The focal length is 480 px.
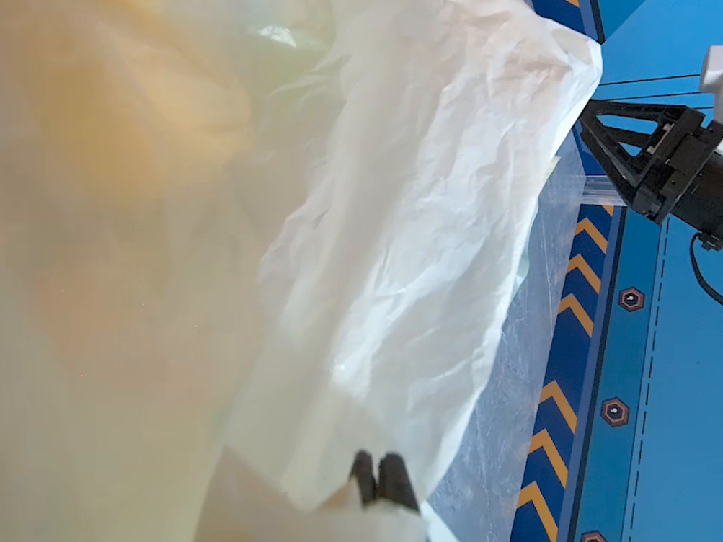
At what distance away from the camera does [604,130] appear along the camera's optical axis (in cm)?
39.6

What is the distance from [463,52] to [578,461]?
2.761ft

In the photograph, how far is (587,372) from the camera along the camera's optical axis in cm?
88.9

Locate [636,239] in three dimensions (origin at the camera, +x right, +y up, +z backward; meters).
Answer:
(0.544, 0.061, -0.938)

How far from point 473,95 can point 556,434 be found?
2.756 ft

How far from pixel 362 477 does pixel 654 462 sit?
2.915 ft

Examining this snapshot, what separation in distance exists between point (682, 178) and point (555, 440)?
2.064ft

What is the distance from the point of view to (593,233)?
983 millimetres

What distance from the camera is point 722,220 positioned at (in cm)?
35.4

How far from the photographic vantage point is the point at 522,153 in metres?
0.158

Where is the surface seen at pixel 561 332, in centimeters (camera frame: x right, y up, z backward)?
(38.4, -10.6, -93.6)

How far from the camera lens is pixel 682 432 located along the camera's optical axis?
31.02 inches

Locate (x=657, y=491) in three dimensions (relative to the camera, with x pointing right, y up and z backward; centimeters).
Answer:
(45.8, -31.2, -77.6)

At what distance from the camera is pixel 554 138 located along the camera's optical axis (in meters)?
0.161

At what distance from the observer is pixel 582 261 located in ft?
3.182

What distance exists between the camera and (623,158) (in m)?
0.377
